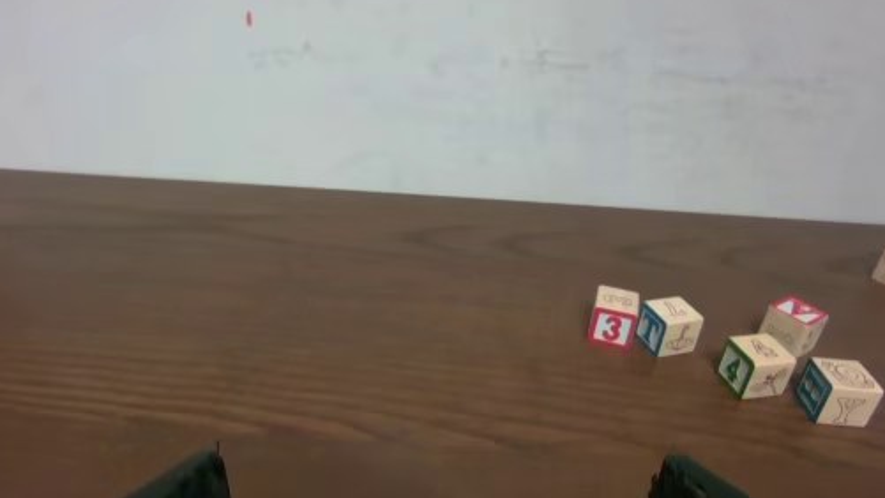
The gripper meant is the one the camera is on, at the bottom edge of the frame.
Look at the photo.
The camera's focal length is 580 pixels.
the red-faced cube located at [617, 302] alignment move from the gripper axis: 4.8 in to the right, then 4.7 in down
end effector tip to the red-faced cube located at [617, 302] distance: 13.1 in
